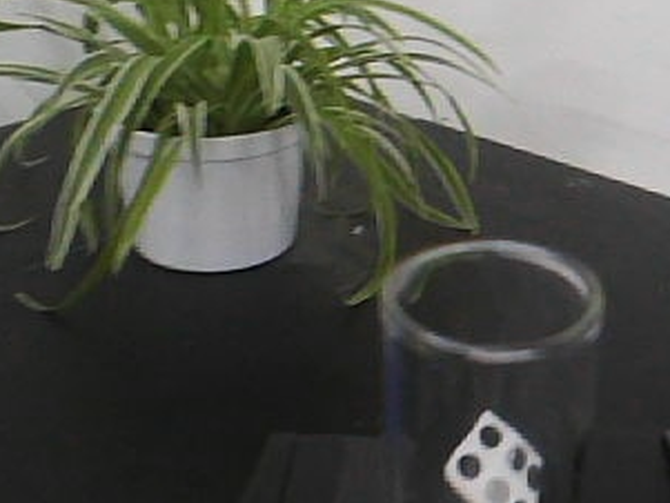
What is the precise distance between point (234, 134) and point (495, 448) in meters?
0.817

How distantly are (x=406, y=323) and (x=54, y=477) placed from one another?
66.4 centimetres

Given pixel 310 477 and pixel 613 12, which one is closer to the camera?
pixel 310 477

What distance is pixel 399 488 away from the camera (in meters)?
0.101

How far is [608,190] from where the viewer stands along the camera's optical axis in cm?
111.8

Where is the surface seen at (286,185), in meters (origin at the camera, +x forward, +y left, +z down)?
(0.949, 0.041, -0.056)

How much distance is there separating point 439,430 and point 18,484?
0.664 meters

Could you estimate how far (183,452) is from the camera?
74.1 centimetres

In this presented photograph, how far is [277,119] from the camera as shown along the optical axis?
920 mm

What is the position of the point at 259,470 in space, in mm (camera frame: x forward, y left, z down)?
(110, 7, 21)

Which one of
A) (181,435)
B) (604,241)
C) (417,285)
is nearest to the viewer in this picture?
(417,285)

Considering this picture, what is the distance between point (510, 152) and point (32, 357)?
0.582 meters

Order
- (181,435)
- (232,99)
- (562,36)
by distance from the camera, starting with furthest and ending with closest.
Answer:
(562,36)
(232,99)
(181,435)

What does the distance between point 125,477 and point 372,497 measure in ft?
2.118

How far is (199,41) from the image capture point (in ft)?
2.767

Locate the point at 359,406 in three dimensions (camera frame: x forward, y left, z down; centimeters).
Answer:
(78.1, -1.8, 10.9)

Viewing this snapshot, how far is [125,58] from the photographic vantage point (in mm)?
866

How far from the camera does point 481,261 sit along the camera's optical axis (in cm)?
10.8

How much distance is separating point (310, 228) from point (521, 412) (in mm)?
933

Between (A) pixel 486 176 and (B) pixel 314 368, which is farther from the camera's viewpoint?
(A) pixel 486 176

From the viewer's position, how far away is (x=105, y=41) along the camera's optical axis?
1.017 meters

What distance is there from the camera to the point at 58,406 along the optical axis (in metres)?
0.791

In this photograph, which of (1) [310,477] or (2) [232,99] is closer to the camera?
(1) [310,477]
